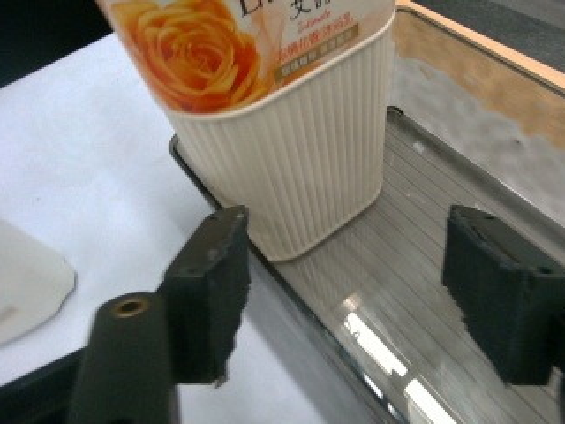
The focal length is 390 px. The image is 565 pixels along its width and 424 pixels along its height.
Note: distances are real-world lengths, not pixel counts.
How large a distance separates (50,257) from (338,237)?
0.166 metres

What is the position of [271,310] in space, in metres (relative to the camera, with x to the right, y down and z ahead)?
(-0.006, 0.054, 0.211)

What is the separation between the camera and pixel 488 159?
225mm

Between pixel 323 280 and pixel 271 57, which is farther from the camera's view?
pixel 323 280

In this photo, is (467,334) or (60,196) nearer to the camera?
(467,334)

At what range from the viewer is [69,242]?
0.260 metres

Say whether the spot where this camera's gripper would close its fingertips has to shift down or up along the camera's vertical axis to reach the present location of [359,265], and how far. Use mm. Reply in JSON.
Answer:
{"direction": "down", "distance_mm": 24}

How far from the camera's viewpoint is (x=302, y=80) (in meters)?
0.131

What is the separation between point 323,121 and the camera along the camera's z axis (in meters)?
0.153

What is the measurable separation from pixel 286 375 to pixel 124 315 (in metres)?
0.142

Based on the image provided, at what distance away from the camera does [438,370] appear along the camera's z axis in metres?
0.179

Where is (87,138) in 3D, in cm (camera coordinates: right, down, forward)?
(-15.1, -5.7, 31.2)

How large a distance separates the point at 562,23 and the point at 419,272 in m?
1.491

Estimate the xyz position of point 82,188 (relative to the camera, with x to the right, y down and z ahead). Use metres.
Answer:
(-0.142, -0.017, 0.284)

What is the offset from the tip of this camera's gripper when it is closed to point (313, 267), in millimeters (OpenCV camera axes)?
(0, 25, 107)

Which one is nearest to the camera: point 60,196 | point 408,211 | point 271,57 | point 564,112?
point 271,57

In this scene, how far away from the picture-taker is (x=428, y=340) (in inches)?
7.36

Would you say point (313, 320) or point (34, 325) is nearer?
point (313, 320)

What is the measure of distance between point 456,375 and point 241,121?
0.153 m

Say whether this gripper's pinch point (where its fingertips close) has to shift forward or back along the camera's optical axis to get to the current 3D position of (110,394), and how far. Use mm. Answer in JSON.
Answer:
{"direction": "back", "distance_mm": 59}

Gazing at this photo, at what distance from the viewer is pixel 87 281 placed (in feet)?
0.795

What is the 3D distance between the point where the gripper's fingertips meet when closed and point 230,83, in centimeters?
5.6

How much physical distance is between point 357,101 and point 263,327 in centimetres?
12.5

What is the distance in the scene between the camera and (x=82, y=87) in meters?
0.348

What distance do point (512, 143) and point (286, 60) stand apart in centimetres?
15.0

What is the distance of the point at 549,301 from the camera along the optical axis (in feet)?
0.218

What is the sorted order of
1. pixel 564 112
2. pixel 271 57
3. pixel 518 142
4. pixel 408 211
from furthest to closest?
pixel 408 211, pixel 518 142, pixel 564 112, pixel 271 57
